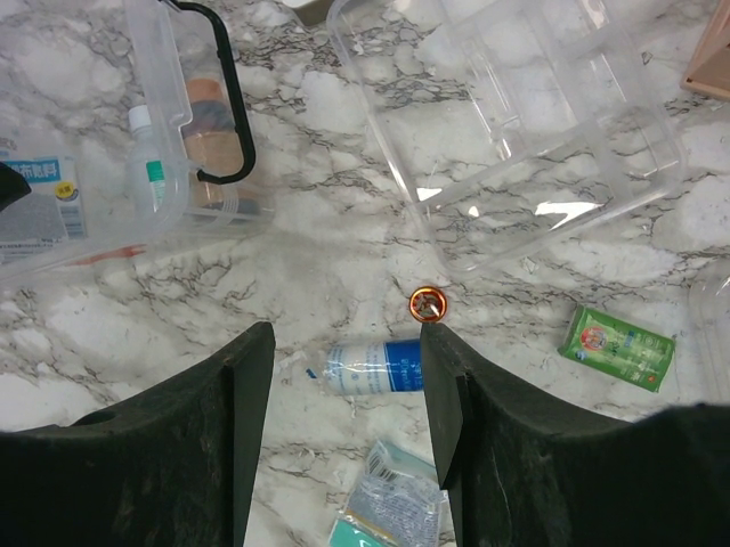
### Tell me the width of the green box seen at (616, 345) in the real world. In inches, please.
It's about 1.3 inches across.

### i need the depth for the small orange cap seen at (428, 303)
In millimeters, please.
Close to 306 millimeters.

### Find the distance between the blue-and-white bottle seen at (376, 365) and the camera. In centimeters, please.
Estimated at 29.1 centimeters.

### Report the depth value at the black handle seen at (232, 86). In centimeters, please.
Estimated at 26.8 centimeters.

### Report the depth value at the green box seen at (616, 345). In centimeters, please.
Looks like 26.6 centimeters.

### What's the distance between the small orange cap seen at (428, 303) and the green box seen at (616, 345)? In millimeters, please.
Roughly 117 millimeters.

